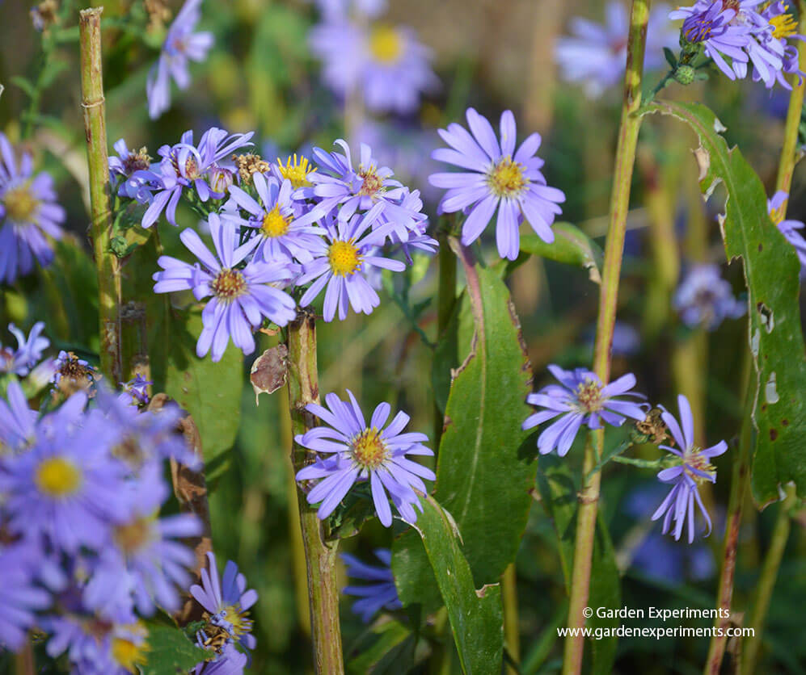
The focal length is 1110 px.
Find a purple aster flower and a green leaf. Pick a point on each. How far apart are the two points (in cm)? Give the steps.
Purple aster flower: pixel (495, 182), depth: about 26.1 cm
Green leaf: pixel (481, 442), depth: about 26.9 cm
Gap in the image plane: about 6.2 cm
Depth gap = 26.9 - 26.1 = 0.8 cm
Distance = sqrt(gap in the image plane^2 + depth gap^2) = sqrt(6.2^2 + 0.8^2) = 6.3 cm
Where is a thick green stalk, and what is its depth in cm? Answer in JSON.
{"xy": [101, 194], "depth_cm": 25.4}
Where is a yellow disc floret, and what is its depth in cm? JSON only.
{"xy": [57, 477], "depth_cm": 19.3}
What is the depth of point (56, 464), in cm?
19.4
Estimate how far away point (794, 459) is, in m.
0.271
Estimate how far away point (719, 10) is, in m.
0.248
